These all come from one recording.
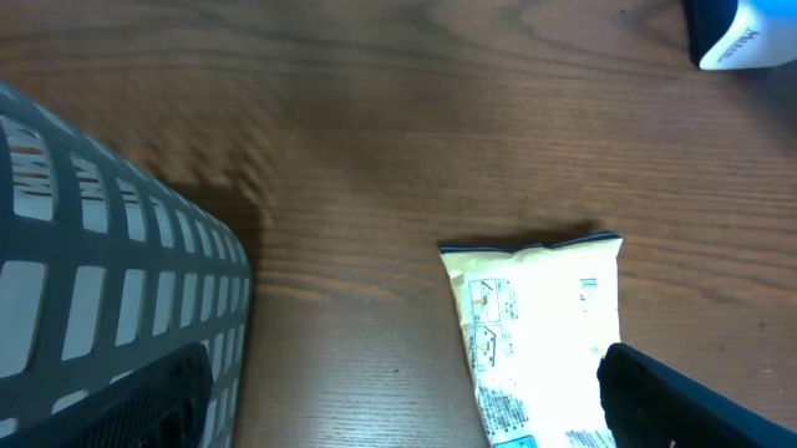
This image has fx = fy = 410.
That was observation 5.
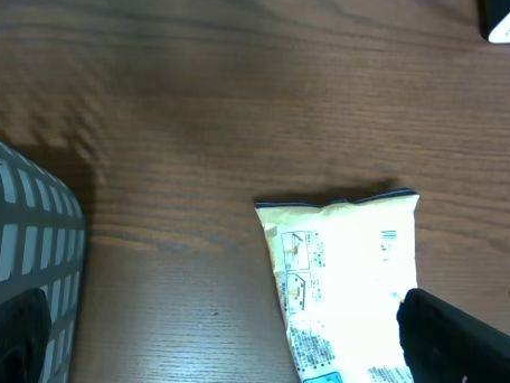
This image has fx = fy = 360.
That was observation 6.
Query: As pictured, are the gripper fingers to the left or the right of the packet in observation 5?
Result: Left
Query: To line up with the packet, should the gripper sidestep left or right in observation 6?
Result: Right
